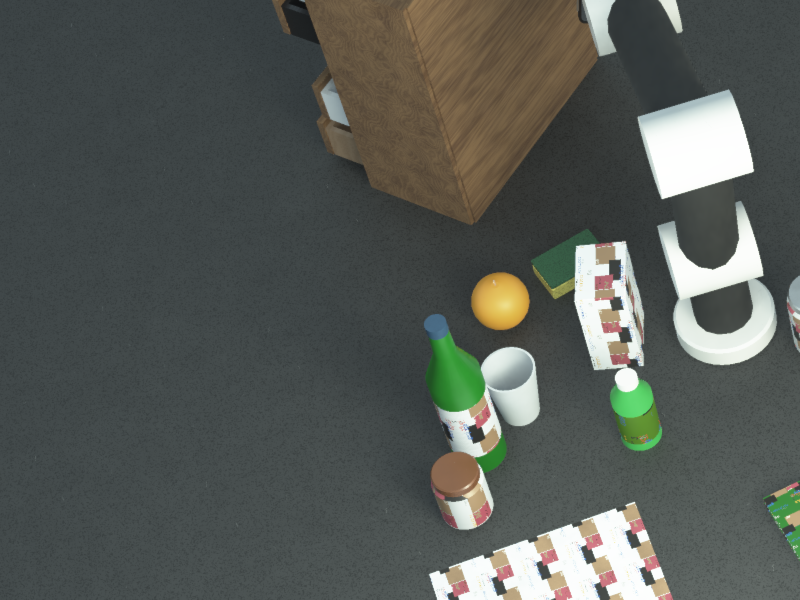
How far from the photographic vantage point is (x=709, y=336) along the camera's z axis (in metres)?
3.983

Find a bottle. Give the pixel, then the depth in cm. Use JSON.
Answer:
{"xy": [462, 398], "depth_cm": 383.4}

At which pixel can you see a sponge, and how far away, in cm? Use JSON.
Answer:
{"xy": [561, 264], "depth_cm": 412.7}

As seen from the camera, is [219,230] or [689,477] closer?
[689,477]

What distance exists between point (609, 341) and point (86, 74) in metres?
1.114

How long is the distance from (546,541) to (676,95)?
0.669 meters

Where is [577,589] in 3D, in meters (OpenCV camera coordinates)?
(0.238, 0.388, 3.820)

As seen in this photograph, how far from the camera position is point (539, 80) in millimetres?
4266

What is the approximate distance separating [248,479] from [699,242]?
29.68 inches

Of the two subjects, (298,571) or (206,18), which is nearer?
(298,571)

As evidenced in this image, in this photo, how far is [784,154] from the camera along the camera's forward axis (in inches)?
165.33

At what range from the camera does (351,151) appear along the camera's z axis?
4341 mm

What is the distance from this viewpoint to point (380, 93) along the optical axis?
4101 millimetres

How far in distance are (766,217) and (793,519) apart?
533mm

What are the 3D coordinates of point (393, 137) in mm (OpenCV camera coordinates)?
(-10, -238, 4180)

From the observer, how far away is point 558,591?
3.824 meters

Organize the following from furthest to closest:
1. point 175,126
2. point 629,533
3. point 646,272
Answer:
point 175,126 → point 646,272 → point 629,533

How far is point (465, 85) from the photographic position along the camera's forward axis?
409.0cm

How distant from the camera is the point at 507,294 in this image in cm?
406.2
